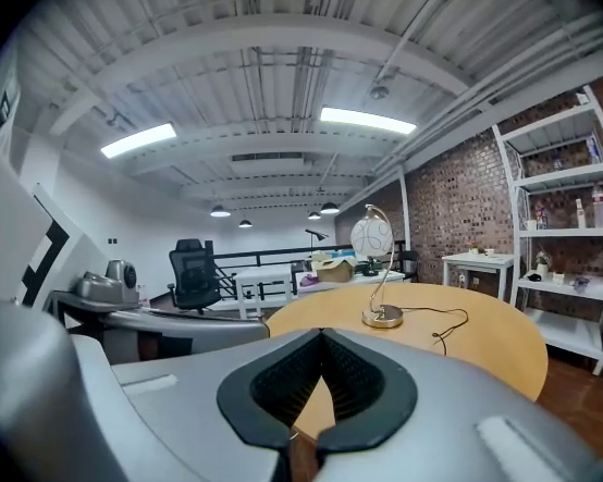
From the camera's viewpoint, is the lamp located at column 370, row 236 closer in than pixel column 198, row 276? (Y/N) Y
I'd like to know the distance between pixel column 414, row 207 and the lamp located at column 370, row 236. 3.07 m
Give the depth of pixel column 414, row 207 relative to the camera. 2.71 m
